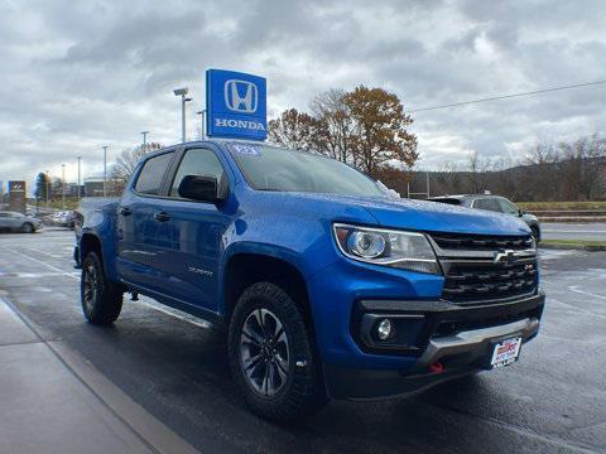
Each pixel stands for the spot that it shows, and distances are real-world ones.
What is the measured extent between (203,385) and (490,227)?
8.00 feet

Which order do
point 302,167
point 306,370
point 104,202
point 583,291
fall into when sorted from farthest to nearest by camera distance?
1. point 583,291
2. point 104,202
3. point 302,167
4. point 306,370

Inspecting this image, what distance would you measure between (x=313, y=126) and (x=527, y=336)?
162 feet

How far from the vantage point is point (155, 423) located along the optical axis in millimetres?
3662

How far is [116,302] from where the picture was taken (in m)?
6.56

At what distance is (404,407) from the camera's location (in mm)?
4044

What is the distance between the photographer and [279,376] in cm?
363

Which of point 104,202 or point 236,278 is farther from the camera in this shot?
point 104,202

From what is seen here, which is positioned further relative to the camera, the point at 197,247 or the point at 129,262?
the point at 129,262

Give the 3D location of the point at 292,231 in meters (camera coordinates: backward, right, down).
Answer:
(-3.53, -0.06, 0.03)

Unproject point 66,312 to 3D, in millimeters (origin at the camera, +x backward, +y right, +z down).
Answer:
(-7482, -3018, 1087)

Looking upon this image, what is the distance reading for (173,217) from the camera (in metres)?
4.89

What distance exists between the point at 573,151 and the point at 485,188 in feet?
27.6

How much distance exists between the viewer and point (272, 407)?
3.59m

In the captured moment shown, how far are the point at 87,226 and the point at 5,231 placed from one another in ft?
122

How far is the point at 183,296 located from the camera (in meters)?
4.84

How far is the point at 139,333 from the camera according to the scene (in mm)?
6270

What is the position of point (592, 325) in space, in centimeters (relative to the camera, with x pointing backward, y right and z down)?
(-658, 332, 113)

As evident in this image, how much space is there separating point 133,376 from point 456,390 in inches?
99.8

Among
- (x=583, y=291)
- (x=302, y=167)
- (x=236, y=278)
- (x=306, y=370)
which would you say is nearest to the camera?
(x=306, y=370)

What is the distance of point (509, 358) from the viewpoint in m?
3.56

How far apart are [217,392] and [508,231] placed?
2.35 metres
